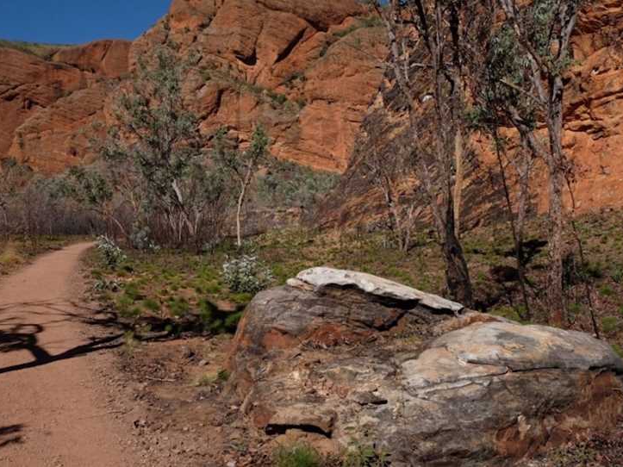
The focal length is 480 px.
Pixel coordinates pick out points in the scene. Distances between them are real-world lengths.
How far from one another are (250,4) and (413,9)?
7402 centimetres

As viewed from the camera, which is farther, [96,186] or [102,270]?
[96,186]

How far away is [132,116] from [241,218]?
65.3ft

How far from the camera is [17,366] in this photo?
6.70 meters

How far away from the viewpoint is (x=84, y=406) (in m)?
5.71

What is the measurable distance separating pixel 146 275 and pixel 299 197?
125ft

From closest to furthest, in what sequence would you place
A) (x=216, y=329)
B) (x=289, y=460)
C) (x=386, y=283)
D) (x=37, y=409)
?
(x=289, y=460) → (x=37, y=409) → (x=386, y=283) → (x=216, y=329)

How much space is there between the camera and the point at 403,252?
19318 mm

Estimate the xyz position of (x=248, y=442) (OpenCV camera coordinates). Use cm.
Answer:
(-65, 217, 497)

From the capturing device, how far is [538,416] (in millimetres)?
4549

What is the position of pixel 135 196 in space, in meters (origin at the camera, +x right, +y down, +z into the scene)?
(-11.90, -2.54, 32.50)

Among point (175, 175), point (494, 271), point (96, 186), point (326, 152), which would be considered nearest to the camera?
point (494, 271)

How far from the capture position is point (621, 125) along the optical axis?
875 inches

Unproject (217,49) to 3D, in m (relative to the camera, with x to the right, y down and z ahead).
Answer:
(-14.72, -28.85, 75.23)

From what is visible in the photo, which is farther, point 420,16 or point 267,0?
point 267,0

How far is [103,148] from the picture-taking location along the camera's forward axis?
25.0m

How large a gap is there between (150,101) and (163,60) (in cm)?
219

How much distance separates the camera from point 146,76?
77.4ft

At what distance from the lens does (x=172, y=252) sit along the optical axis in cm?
2202

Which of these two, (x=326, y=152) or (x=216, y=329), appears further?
(x=326, y=152)

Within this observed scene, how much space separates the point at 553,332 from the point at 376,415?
2.29 metres

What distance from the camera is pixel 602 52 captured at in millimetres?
22836

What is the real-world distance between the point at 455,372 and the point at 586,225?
16.9 metres
